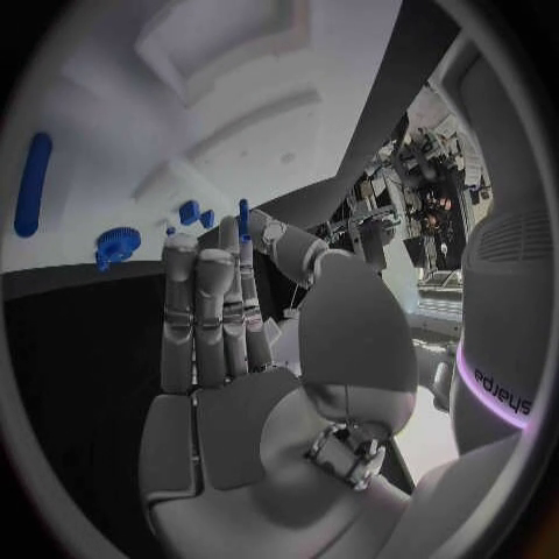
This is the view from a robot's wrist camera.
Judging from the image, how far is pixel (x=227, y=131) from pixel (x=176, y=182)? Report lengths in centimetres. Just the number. 6.6
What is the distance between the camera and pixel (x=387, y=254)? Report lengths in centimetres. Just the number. 258.2
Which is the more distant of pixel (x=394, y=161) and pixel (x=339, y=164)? pixel (x=394, y=161)
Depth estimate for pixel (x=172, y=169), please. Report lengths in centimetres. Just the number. 10.6
